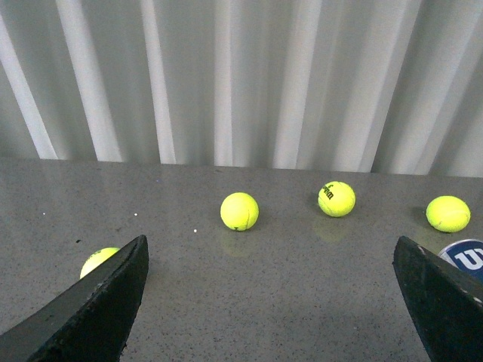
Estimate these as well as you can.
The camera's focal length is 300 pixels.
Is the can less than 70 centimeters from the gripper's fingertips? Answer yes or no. yes
